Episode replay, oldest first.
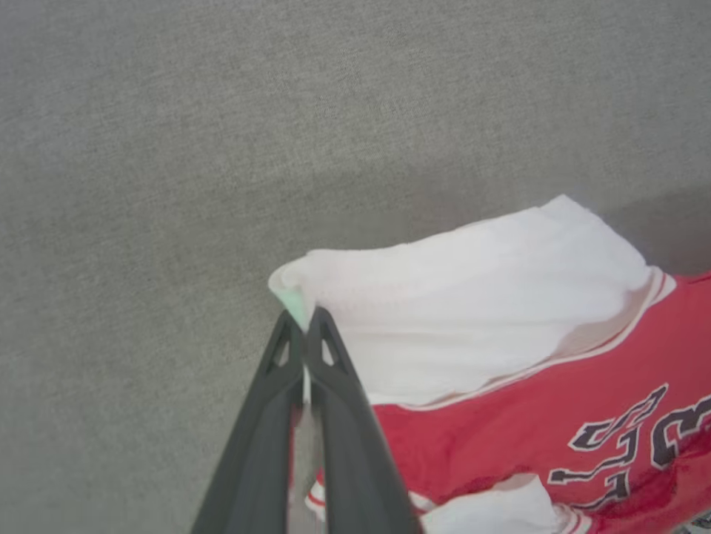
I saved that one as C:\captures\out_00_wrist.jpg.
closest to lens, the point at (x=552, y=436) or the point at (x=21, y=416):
The point at (x=21, y=416).
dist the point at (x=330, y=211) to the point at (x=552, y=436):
19 cm.
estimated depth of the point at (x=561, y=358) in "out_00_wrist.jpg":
22 cm.
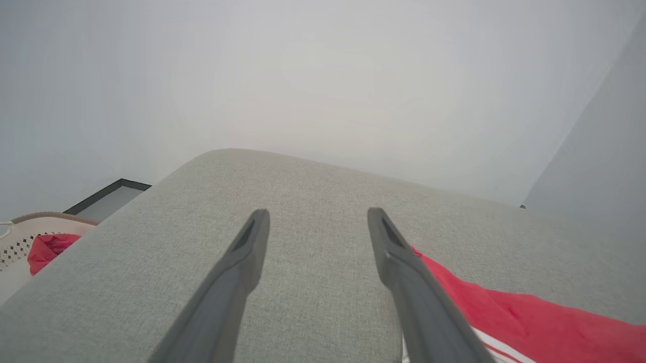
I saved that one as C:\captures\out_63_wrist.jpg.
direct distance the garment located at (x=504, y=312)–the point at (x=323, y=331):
18 cm.
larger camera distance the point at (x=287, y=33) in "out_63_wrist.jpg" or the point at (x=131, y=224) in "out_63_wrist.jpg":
The point at (x=287, y=33) in "out_63_wrist.jpg".
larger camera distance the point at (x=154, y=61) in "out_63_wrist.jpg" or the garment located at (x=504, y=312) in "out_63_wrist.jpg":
The point at (x=154, y=61) in "out_63_wrist.jpg".
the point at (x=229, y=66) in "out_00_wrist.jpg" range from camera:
20 cm.
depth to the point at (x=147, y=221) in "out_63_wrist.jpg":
31 cm.
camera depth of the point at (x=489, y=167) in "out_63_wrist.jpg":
74 cm.
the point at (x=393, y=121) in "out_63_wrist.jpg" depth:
70 cm.
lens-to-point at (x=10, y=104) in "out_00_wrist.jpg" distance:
17 cm.
